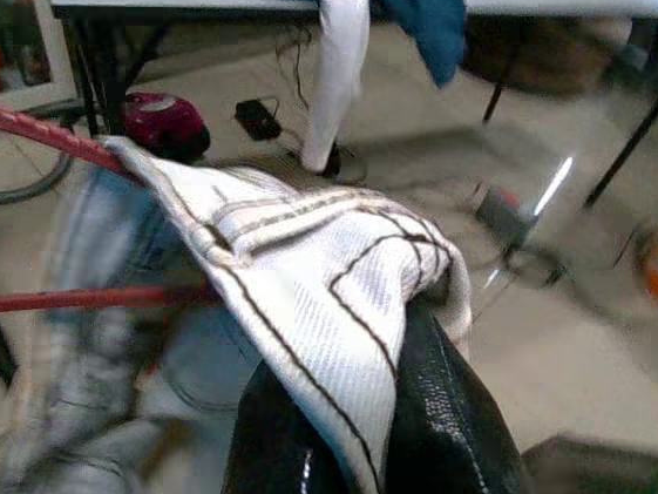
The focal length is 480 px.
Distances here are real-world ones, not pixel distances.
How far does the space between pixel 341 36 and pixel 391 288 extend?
68.3 cm

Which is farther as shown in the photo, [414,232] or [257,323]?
[414,232]

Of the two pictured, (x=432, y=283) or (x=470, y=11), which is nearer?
(x=432, y=283)

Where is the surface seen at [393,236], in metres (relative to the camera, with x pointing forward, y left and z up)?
(0.082, -0.011, 0.002)

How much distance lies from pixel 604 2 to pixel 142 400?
1157 millimetres

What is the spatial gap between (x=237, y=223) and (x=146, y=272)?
3.7 centimetres

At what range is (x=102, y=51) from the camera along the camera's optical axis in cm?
64.1

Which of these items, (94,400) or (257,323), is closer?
(257,323)

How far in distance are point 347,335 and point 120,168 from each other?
0.186 feet

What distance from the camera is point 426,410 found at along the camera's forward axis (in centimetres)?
5.8

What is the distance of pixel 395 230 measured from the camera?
0.084 meters

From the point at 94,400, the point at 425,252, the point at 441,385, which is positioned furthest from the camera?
the point at 94,400

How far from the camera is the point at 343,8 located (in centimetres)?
66.3

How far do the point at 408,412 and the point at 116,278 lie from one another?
0.070m

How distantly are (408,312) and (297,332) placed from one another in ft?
0.058

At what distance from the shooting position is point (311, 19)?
0.704m

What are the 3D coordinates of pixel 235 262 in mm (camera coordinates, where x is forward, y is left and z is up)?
(69, 14, -2)

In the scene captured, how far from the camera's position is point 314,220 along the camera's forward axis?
0.080m

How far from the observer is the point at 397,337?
0.209ft

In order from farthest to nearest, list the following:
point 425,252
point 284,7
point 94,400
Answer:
point 284,7
point 94,400
point 425,252

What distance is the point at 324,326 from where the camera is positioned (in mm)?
62

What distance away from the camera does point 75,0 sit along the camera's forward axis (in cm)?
54.5

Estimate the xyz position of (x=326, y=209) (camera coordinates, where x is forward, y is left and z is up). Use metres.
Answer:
(0.084, 0.000, 0.007)
